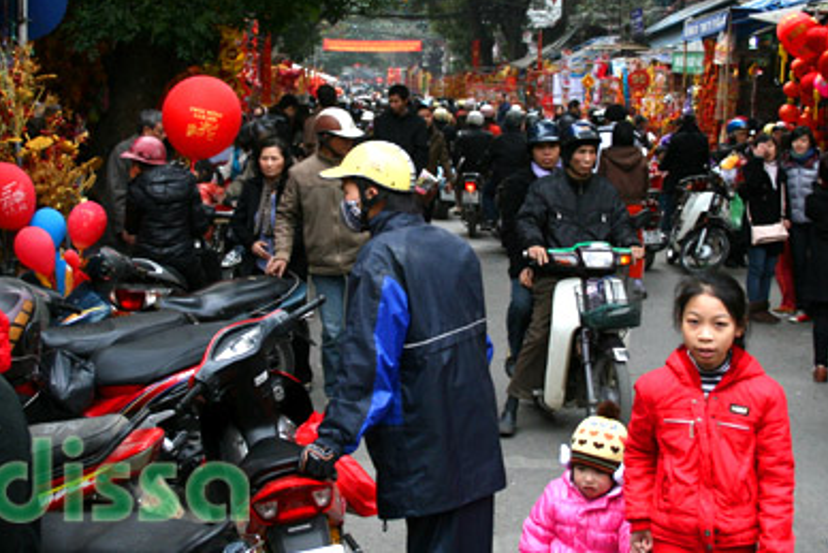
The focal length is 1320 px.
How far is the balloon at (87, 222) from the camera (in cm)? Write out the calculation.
Edge pixels: (86, 200), (86, 249)
Real span ~ 33.1 cm
Span in pixels = 249 - 200 = 49 px
Distance from the camera = focal length * real span / span in pixels = 1320 * 33.1 / 49 = 891.7 cm
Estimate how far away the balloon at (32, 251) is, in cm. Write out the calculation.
Edge pixels: (35, 226), (35, 273)
Real span ~ 28.6 cm
Span in pixels = 273 - 226 = 47 px
Distance from the camera = focal length * real span / span in pixels = 1320 * 28.6 / 47 = 803.2 cm
